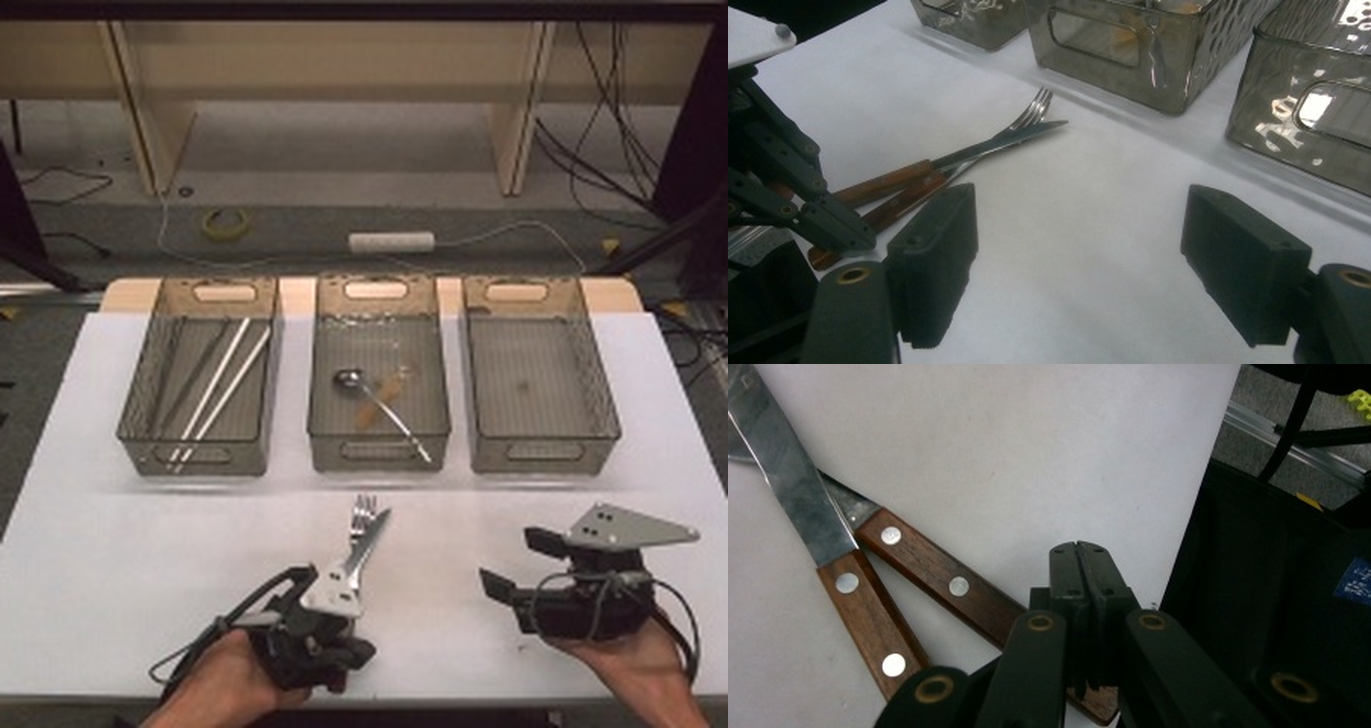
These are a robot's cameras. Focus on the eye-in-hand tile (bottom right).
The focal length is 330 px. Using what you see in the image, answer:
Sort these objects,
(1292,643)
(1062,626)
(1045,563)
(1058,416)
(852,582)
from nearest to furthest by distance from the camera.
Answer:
(1062,626) < (852,582) < (1045,563) < (1058,416) < (1292,643)

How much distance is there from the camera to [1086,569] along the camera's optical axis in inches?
3.37

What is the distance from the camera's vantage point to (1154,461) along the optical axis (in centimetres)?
14.3

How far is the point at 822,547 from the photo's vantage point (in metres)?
0.099

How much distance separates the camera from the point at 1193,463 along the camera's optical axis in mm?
146

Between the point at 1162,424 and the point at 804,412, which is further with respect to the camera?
the point at 1162,424

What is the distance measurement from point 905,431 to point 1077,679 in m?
0.109

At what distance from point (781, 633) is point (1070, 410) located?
0.132m

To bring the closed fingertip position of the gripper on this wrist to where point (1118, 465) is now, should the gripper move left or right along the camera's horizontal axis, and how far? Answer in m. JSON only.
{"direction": "right", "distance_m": 0.020}

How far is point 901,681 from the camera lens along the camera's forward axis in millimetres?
90

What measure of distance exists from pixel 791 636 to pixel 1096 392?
0.485 ft

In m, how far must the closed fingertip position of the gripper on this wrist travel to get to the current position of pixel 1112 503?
0.035

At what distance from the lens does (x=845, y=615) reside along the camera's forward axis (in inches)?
3.63

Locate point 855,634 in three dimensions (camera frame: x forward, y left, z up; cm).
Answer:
(9.1, 5.4, -2.5)

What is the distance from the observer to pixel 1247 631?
0.581 ft

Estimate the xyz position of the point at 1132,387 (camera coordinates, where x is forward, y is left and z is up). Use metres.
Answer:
(0.155, -0.039, 0.075)

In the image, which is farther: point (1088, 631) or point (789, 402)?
point (789, 402)

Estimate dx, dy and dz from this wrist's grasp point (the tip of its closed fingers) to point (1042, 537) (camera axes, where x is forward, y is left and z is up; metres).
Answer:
(0.008, 0.012, 0.011)

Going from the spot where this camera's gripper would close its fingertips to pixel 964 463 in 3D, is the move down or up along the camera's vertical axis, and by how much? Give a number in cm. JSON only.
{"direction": "up", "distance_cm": 3.9}

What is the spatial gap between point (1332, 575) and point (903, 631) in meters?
0.226

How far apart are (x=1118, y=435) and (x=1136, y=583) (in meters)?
0.066

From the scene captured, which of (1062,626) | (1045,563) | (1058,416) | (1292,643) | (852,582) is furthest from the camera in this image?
(1292,643)

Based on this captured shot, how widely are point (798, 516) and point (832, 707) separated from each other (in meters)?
0.058

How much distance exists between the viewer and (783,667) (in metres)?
0.095

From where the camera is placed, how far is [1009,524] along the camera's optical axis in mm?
121

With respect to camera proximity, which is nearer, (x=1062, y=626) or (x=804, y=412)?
(x=1062, y=626)

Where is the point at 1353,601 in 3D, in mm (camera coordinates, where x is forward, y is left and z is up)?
(172, -160, -29)
